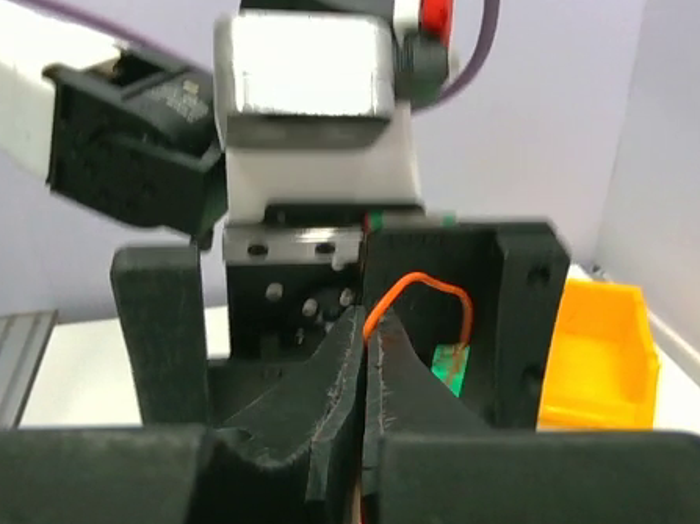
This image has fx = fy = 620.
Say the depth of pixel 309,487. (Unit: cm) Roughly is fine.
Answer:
Somewhere near 5 cm.
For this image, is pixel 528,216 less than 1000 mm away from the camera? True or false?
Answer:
true
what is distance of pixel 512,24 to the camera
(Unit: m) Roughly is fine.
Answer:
Around 0.71 m.
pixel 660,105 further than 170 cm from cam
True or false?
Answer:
false
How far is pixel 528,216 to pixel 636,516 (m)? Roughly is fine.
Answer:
I get 0.86 m.
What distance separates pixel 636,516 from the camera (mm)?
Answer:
Pixel 636,516 sits about 30 mm away.
